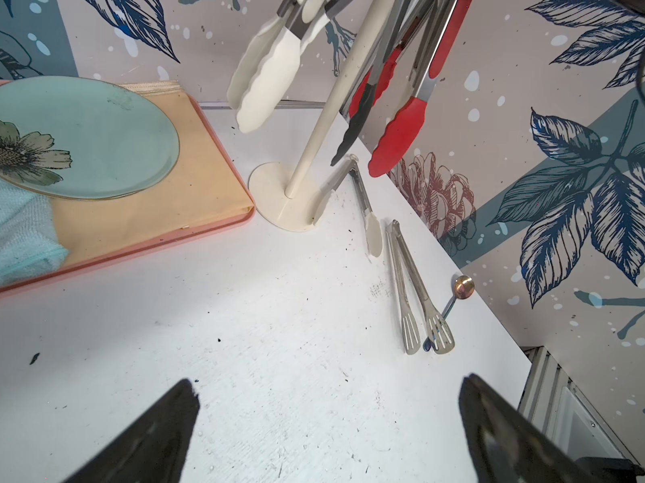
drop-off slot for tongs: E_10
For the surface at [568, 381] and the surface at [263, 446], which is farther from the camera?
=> The surface at [568, 381]
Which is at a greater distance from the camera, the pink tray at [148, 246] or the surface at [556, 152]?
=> The surface at [556, 152]
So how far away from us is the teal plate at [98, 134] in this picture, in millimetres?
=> Around 356 mm
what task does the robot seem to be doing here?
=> It looks like the task involves sorting or hanging kitchen tongs on a stand, though the gripper is empty right now.
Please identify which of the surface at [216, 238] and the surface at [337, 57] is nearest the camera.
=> The surface at [216, 238]
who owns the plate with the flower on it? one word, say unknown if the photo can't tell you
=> Unknown
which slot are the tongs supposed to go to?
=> The tongs should go to slot E_10.
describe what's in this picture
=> A gripper's two dark fingers are over a scuffed white surface with tongs hanging from a cream stand, more metal utensils lying nearby, a tray with a plate and a cloth at the left, and leafy patterned wallpaper behind.
